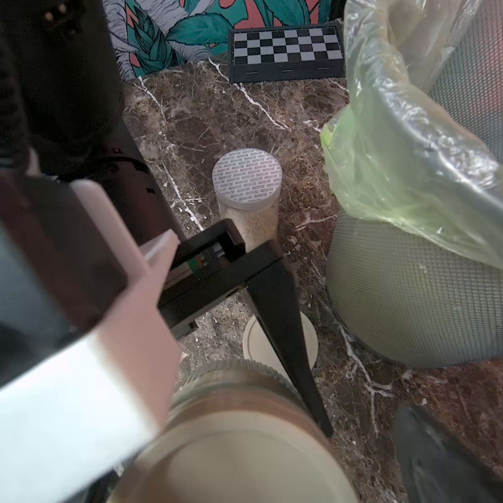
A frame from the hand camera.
how far left or right do the fingers have to go to be in line with the white dotted lid

left 10 mm

In the wrist cam view, is the white dotted lid up or down from where the gripper points, and by how much?

up 16 mm

Suppose you drive the end effector forward by 200 mm. Would you still come up short of the white dotted lid? Return a boolean.

true

